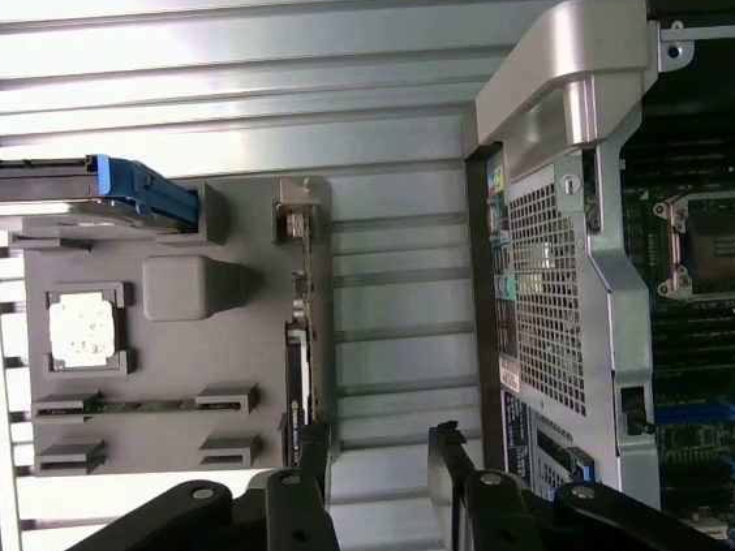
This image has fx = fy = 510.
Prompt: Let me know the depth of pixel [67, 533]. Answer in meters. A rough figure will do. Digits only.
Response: 0.37

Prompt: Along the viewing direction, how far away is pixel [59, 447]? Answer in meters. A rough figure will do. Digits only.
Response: 0.35

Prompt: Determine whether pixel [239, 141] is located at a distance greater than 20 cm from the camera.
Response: yes

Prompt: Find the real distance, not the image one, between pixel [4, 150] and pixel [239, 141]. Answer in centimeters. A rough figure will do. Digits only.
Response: 17

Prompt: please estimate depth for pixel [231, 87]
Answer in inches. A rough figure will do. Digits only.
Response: 14

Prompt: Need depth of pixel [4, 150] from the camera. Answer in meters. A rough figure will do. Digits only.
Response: 0.36

